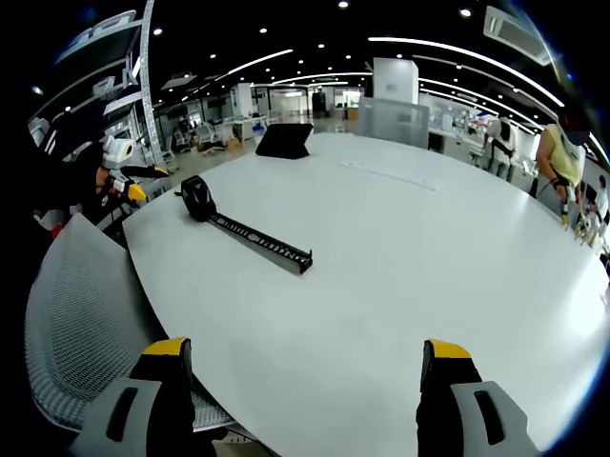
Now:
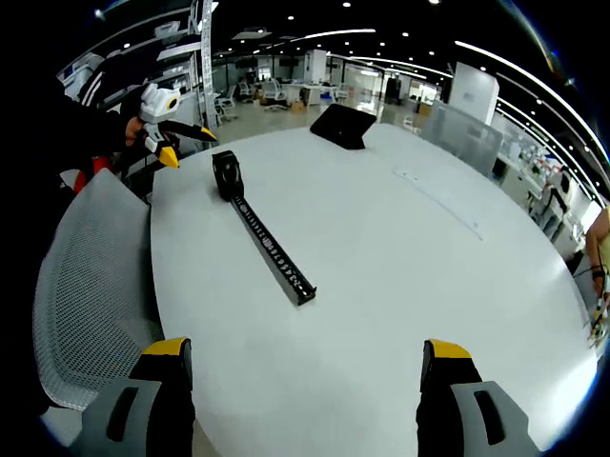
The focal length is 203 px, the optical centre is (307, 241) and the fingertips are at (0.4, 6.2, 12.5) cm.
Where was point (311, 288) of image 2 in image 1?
[306, 255]
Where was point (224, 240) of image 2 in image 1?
[210, 248]
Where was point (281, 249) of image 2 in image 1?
[268, 237]
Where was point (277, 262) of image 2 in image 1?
[268, 247]
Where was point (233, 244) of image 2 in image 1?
[221, 248]
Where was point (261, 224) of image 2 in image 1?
[242, 225]
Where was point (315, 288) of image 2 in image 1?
[310, 254]
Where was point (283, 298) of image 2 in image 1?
[284, 272]
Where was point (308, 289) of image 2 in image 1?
[304, 257]
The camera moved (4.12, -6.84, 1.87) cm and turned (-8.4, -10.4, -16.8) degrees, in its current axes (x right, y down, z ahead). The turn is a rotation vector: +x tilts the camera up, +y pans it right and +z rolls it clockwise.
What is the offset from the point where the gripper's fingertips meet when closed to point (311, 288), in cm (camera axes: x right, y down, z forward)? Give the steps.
In image 1: (306, 255)
Lens distortion: small
With the camera's turn undone = (306, 255) rotated by (8.4, 10.4, 16.8) degrees = (343, 230)
Shift in y = 230 - 288 = -58 px
Pixels from centre = 230 - 241 = -11 px
Depth = (focal length · move down - pixels from centre · move ahead) / shift = (203 · (-6.84) - (-11) · 1.87) / (-58) = (-1388.52 - (-20.57)) / (-58) = -1367.95 / (-58) = 23.6 cm
Right of the camera = (x - centre x) · depth / focal length = (311 - 307) · 23.6 / 203 = 0.5 cm
Down from the camera = (y - centre y) · depth / focal length = (288 - 241) · 23.6 / 203 = 5.5 cm
From the fingertips = (right, down, depth) - fingertips = (0.5, 5.5, 23.6) - (0.4, 6.2, 12.5) = (0.1, -0.7, 11.1) cm
Between the fingers? no
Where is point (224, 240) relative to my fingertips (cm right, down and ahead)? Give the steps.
In image 1: (210, 248)
Lens distortion: small
With the camera's turn undone = (210, 248) rotated by (8.4, 10.4, 16.8) degrees = (257, 197)
Shift in y = 197 - 240 = -43 px
Pixels from centre = 197 - 241 = -44 px
Depth = (focal length · move down - pixels from centre · move ahead) / shift = (203 · (-6.84) - (-44) · 1.87) / (-43) = (-1388.52 - (-82.28)) / (-43) = -1306.24 / (-43) = 30.4 cm
Right of the camera ≈ -13.2 cm
Down from the camera ≈ -0.2 cm
From the fingertips = (right, down, depth) - fingertips = (-13.2, -0.2, 30.4) - (0.4, 6.2, 12.5) = (-13.6, -6.4, 17.9) cm
Between the fingers? no
